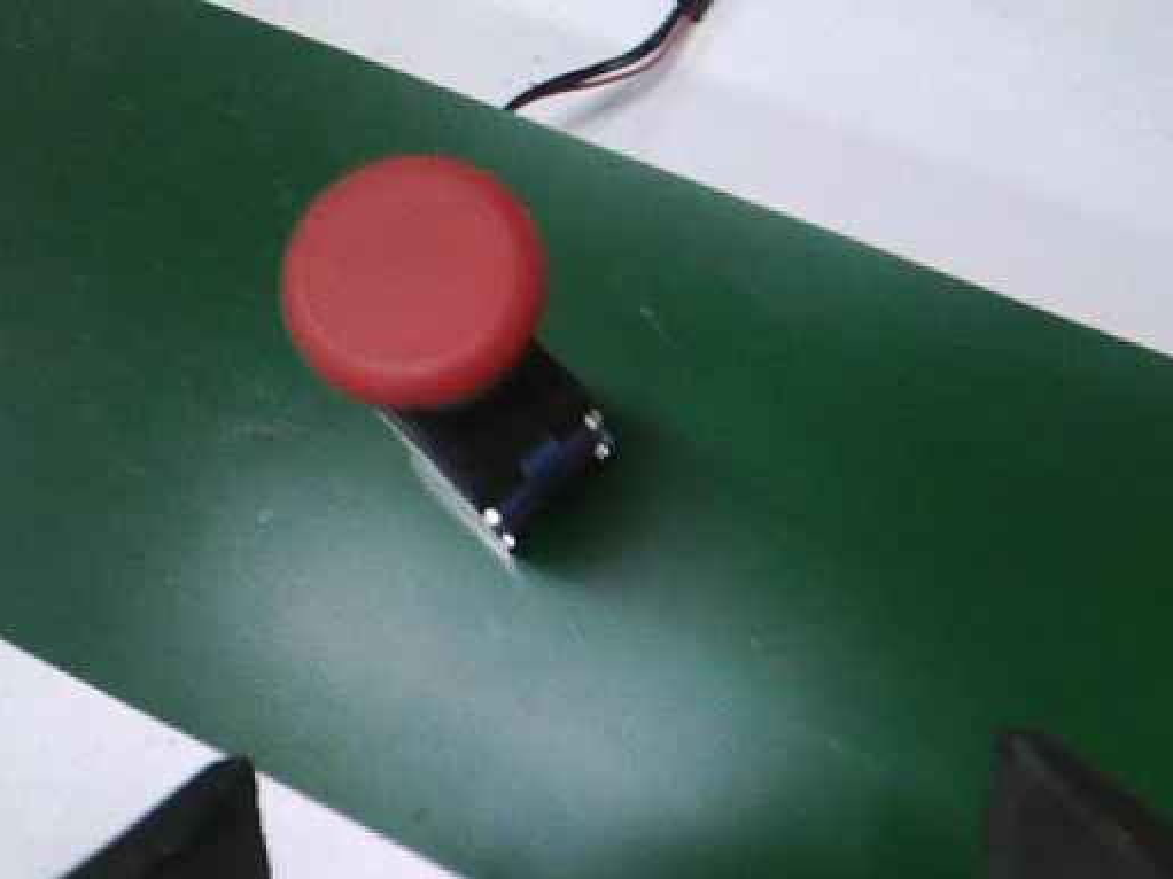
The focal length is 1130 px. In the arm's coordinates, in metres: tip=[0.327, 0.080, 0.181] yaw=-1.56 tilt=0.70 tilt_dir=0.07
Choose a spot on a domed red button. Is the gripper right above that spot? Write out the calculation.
Domed red button: at (416, 265)
Going straight down, the gripper lands at: (669, 874)
Offset right in the image ≈ -0.029 m
Offset up in the image ≈ 0.073 m
Image right, in the arm's axes = (cos(yaw), sin(yaw)) = (cos(-1.56), sin(-1.56)) = (0.011, -1.000)
Image up, in the arm's axes = (-sin(yaw), cos(yaw)) = (1.000, 0.011)
Move = offset right * image right + offset up * image up = -0.029 * (0.011, -1.000) + 0.073 * (1.000, 0.011) = (0.073, 0.030) m
Goal = tip + move = (0.327, 0.080) + (0.073, 0.030) = (0.400, 0.110) m
Distance to move = sqrt(0.073^2 + 0.030^2) = 0.079 m
Lined up (within 0.02 m)? 0.079 >= 0.02, so no
